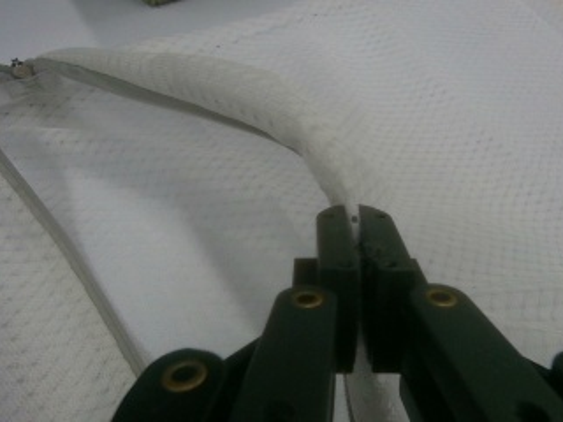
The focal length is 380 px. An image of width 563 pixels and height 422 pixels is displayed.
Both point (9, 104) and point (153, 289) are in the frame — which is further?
point (9, 104)

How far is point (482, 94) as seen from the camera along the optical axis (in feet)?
0.848

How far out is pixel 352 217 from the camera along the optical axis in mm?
110

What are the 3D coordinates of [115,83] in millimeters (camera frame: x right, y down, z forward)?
(-87, -67, 209)

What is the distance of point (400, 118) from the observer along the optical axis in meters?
0.243

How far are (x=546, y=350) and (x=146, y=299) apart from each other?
0.196 metres

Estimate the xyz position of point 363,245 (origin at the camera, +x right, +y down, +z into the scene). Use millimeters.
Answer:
(19, 8, 88)

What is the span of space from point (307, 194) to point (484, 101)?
15.3 cm

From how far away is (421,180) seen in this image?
223 mm

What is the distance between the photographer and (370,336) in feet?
0.265

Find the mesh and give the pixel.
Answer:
(512, 132)

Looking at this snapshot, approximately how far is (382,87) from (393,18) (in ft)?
0.242

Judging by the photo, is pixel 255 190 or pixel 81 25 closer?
pixel 255 190

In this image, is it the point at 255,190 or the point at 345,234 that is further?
the point at 255,190

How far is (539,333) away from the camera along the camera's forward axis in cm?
18.4

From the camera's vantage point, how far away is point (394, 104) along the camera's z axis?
9.76 inches

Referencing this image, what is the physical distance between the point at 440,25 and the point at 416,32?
25mm

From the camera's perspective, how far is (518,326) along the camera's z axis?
18.6cm
